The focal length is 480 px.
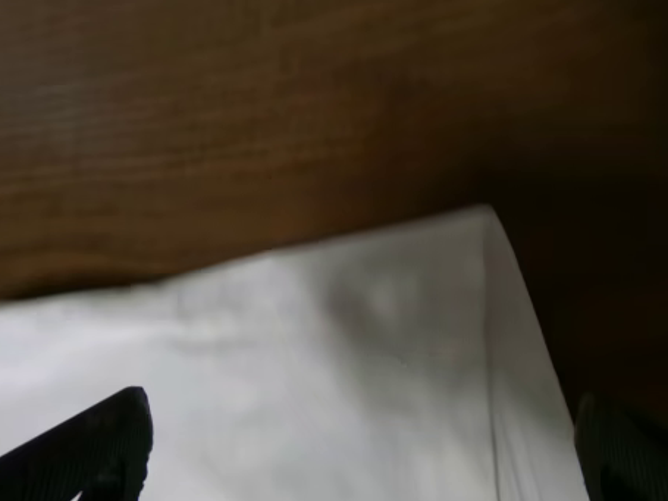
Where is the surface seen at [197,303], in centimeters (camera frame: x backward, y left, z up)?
(-17.2, 4.8, -1.9)

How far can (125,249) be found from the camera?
0.187m

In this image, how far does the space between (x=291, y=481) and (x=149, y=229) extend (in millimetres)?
104

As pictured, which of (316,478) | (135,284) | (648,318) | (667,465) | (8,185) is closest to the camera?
(667,465)

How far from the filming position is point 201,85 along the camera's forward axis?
18.6 cm

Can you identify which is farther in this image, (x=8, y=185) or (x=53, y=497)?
(x=8, y=185)

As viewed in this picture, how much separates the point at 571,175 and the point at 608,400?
0.205 ft

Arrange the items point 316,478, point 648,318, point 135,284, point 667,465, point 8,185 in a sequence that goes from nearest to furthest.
point 667,465 < point 648,318 < point 316,478 < point 135,284 < point 8,185

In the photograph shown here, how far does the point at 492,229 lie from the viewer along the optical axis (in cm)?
13.9

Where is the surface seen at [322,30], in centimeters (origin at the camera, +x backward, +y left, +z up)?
(-17.0, 0.4, 7.8)

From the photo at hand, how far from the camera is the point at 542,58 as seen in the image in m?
0.141

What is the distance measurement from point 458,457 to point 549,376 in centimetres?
3.4

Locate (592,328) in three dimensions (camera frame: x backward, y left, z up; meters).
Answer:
(-0.125, -0.070, -0.021)

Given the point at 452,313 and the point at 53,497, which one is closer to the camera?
the point at 53,497

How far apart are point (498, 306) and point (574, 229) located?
1.19 inches

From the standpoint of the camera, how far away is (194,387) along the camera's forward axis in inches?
6.59

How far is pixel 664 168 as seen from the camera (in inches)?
4.90

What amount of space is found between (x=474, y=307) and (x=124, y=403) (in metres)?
0.094

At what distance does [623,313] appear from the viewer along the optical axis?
123 mm

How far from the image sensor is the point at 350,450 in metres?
0.144

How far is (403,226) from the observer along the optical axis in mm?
149

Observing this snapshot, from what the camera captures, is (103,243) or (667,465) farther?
(103,243)

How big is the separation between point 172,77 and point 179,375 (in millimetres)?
115
